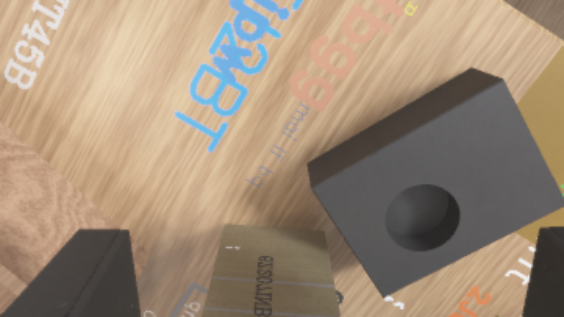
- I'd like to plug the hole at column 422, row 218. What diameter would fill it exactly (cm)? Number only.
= 2.5
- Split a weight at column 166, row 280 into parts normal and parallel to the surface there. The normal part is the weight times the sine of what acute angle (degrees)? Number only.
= 90
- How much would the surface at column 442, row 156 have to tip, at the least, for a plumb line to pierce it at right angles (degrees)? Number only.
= 0
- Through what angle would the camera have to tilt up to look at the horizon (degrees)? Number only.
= 71
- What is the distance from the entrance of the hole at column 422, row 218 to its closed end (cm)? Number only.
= 1.1
